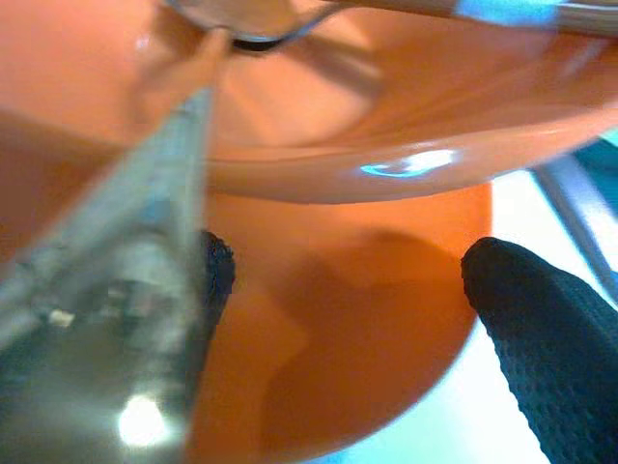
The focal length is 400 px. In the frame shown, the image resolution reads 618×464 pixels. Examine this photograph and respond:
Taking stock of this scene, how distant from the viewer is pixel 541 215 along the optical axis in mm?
157

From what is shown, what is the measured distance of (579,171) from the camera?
0.558 ft

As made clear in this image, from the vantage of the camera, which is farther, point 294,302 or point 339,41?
point 339,41

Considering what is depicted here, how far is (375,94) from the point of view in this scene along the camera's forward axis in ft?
0.449

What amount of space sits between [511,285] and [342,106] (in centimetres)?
8.6

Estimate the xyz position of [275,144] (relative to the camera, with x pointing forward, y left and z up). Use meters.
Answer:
(0.118, 0.011, 0.028)

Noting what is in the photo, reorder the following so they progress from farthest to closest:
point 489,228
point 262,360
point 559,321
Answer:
1. point 489,228
2. point 262,360
3. point 559,321

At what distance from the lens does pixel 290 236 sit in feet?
0.350

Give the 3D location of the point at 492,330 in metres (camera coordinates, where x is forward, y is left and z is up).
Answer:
(0.085, -0.040, -0.021)

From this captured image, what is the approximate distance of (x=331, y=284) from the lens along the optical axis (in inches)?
4.03

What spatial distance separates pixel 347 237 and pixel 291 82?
0.061m

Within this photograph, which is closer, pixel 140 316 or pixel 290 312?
pixel 140 316

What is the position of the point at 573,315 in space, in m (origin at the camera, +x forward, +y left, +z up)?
(0.063, -0.043, -0.013)

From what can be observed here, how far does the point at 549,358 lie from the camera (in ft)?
0.211

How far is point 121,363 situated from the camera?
0.060 m

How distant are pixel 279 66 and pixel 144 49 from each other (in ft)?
0.142

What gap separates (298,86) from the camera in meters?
0.135

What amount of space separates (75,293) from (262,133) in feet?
0.234

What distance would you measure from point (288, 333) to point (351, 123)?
3.02 inches

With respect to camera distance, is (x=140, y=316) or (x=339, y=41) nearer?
(x=140, y=316)

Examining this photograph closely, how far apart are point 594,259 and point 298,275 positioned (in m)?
0.122

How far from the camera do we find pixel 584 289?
0.069 meters

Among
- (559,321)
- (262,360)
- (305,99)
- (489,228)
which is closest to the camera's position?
(559,321)
